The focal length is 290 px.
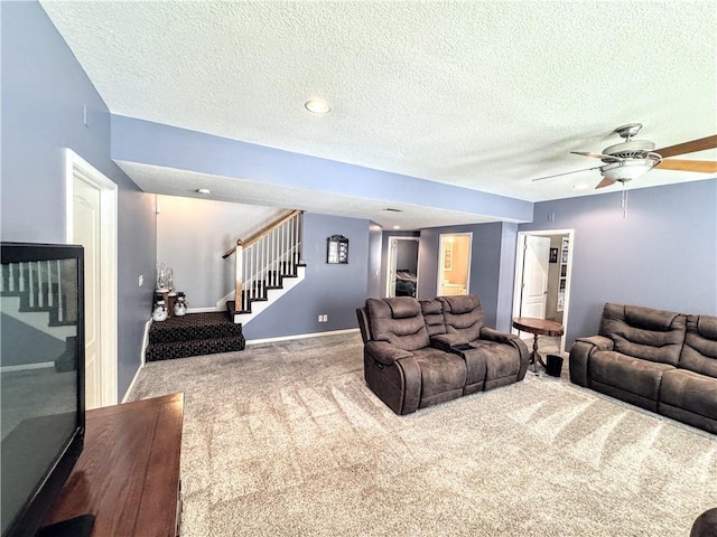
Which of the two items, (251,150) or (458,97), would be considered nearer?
(458,97)

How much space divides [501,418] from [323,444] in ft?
5.51

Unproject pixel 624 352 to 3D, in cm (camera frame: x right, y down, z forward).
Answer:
(312, 99, 339)

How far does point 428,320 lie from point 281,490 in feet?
7.96

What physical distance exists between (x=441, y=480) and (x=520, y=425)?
1.12m

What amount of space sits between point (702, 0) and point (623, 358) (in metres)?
3.26

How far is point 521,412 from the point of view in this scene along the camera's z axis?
9.33ft

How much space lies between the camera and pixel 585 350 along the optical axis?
11.1 ft

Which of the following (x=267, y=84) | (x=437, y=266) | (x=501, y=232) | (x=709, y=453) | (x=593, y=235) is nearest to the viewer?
(x=267, y=84)

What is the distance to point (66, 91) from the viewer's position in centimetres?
148

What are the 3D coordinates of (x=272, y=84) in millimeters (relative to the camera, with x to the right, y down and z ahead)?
(-530, -1139, 1787)

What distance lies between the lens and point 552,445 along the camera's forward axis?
234 cm

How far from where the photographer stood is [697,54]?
4.65 feet

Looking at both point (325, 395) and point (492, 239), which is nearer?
point (325, 395)

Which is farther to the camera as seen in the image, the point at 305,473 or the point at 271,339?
the point at 271,339

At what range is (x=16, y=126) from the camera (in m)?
1.09

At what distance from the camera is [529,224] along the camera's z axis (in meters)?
5.20

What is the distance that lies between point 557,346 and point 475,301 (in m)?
2.18

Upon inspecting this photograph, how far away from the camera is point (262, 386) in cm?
325

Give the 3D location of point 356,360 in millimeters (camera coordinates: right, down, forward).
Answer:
(-24, 1337, 4184)

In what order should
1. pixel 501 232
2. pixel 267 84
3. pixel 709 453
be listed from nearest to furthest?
pixel 267 84, pixel 709 453, pixel 501 232

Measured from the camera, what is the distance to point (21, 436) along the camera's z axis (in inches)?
27.2

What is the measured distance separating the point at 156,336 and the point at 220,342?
835 mm
